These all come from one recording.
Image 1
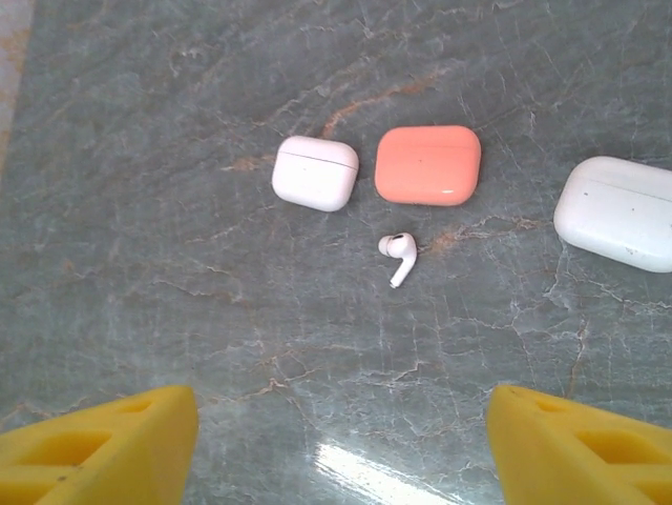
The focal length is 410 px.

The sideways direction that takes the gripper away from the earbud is left.
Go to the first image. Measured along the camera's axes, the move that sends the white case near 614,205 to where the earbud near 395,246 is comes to 4 inches to the left, 1 inch down and 2 inches forward.
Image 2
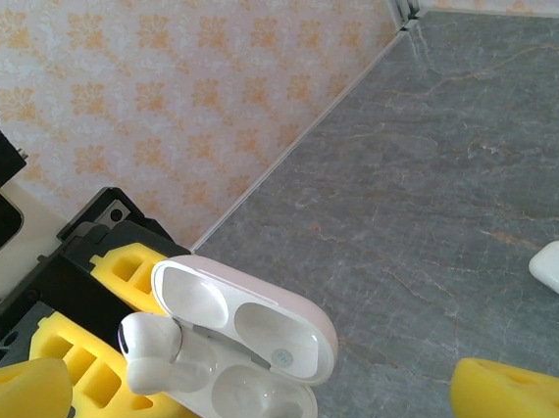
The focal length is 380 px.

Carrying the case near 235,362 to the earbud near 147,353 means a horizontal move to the left in the frame.
